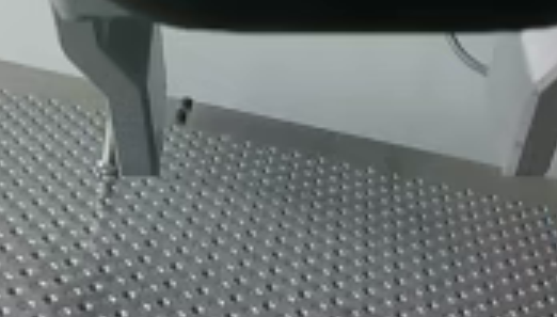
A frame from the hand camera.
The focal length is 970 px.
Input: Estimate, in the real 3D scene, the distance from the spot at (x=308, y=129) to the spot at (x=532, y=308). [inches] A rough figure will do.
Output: 10
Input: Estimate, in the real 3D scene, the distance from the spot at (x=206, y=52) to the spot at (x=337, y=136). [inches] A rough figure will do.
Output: 20
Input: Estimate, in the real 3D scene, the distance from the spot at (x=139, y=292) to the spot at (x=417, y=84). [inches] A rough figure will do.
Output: 30
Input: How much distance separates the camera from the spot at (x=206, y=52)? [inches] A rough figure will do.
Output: 51
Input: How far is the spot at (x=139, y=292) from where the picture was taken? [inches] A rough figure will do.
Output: 22
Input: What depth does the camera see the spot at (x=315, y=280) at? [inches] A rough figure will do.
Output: 24
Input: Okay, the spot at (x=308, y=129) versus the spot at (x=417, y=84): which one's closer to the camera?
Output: spot at (x=308, y=129)
